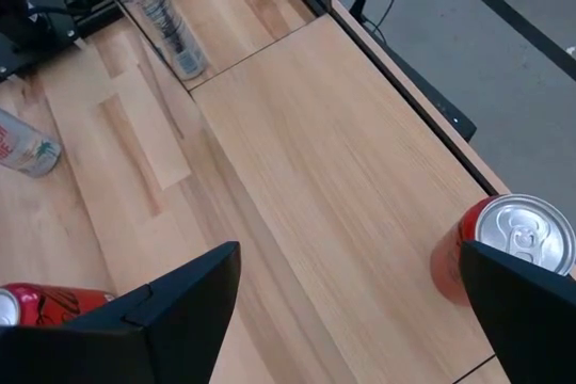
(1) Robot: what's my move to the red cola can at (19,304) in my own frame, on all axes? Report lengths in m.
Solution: Left: 0.24 metres, then down: 0.12 metres, then forward: 0.12 metres
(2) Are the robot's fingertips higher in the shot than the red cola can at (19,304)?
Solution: Yes
